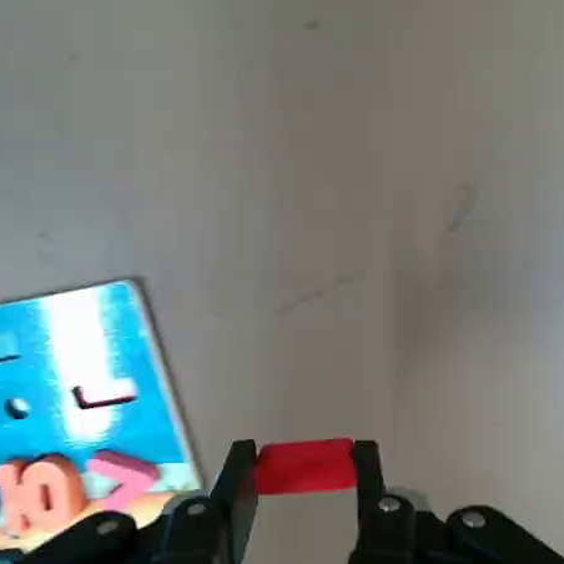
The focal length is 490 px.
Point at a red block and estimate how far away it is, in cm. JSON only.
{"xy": [303, 467], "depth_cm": 14.7}
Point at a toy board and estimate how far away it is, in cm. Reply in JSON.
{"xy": [56, 426], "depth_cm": 24.1}
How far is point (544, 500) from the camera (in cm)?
23.9
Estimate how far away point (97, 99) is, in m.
0.209
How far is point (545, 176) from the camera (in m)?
0.204
